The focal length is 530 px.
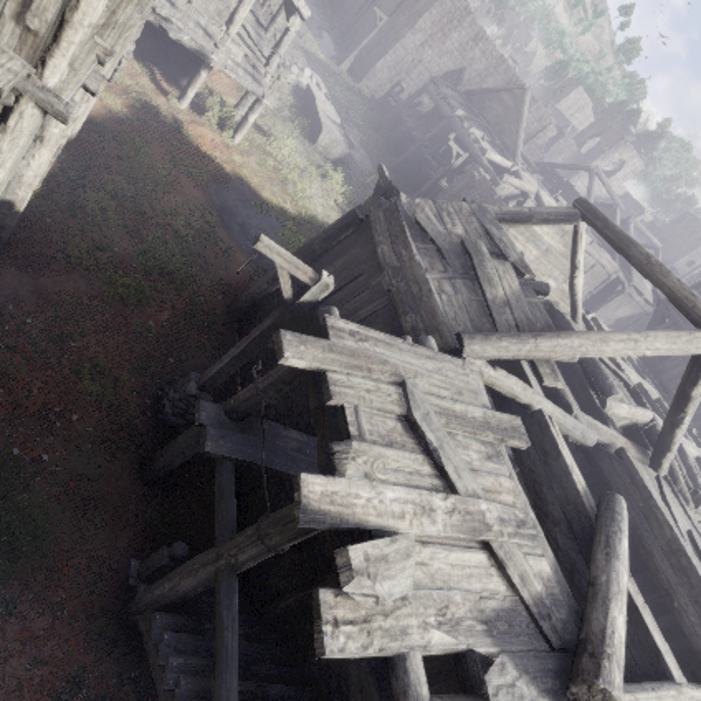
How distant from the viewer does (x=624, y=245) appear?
39.9ft

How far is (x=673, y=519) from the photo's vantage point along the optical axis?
12.3 m

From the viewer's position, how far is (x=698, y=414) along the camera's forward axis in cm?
2414

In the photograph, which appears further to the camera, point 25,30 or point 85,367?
point 85,367

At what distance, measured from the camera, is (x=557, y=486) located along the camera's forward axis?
9.37m

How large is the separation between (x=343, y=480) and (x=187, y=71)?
64.3 ft

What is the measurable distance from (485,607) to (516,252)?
24.7 feet

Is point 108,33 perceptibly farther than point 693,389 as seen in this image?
No

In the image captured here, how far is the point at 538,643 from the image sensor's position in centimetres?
581

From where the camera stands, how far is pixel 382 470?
5.94 meters

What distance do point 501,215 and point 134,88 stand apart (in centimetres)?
1323

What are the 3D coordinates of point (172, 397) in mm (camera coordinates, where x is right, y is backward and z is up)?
(-3530, -10410, -885)

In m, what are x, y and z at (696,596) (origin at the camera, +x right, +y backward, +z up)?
(6.60, -10.97, -4.62)

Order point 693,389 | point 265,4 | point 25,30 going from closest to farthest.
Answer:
1. point 25,30
2. point 693,389
3. point 265,4

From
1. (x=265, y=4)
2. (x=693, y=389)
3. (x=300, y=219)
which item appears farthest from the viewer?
(x=265, y=4)

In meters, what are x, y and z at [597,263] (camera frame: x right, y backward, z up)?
(17.04, -37.17, 6.21)

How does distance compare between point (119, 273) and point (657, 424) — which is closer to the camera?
point (119, 273)

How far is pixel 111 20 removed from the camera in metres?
7.28

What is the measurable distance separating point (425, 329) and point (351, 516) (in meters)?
4.67

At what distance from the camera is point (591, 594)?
21.9 feet

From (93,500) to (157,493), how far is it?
122 centimetres

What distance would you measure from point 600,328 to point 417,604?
54.1ft

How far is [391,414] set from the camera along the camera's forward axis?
6738 mm
